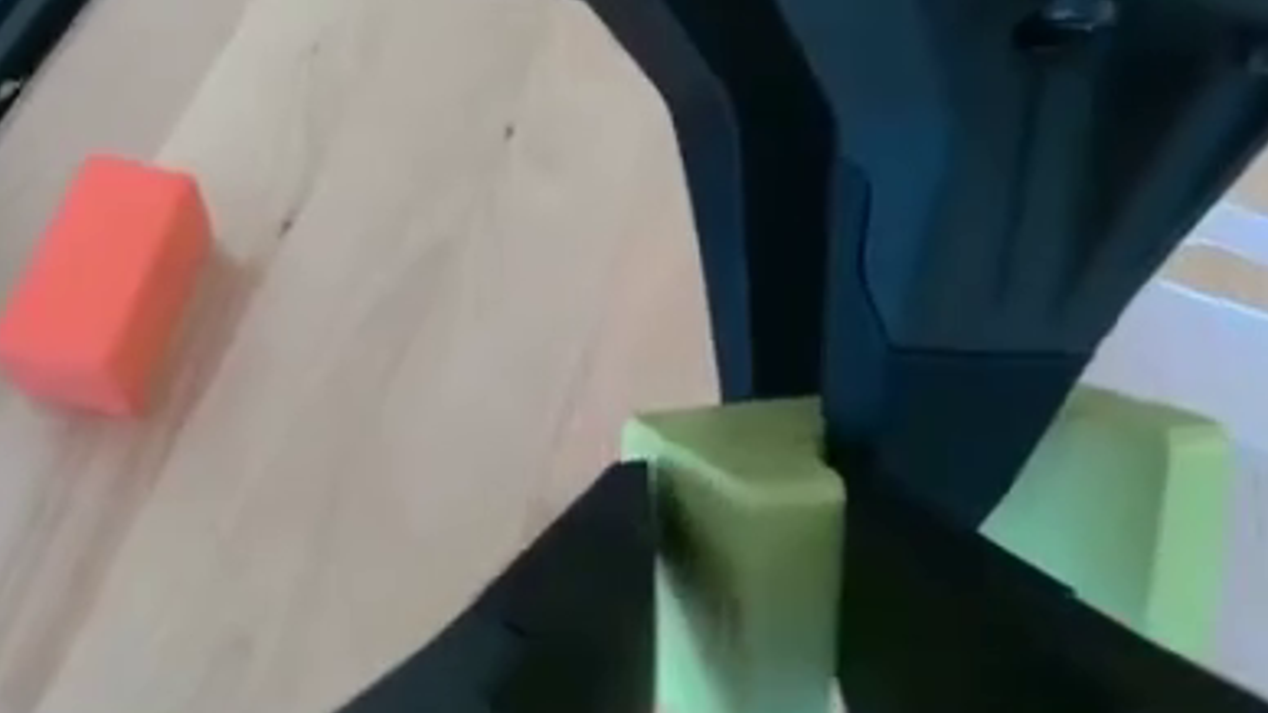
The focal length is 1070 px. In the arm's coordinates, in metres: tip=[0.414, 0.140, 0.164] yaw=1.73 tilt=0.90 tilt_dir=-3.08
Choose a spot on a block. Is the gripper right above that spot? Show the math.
Block: pixel (740, 531)
Spot straight below the gripper: (745, 535)
Error right in the image ~ -0.003 m
Error up in the image ~ -0.005 m
Image right, in the arm's axes = (cos(yaw), sin(yaw)) = (cos(1.73), sin(1.73)) = (-0.159, 0.987)
Image up, in the arm's axes = (-sin(yaw), cos(yaw)) = (-0.987, -0.159)
Move = error right * image right + error up * image up = -0.003 * (-0.159, 0.987) + (-0.005) * (-0.987, -0.159) = (0.005, -0.002) m
Goal = tip + move = (0.414, 0.140) + (0.005, -0.002) = (0.419, 0.138) m
Distance to move = sqrt(0.005**2 + (-0.002)**2) = 0.005 m
Lined up (within 0.02 m)? 0.005 < 0.02, so yes
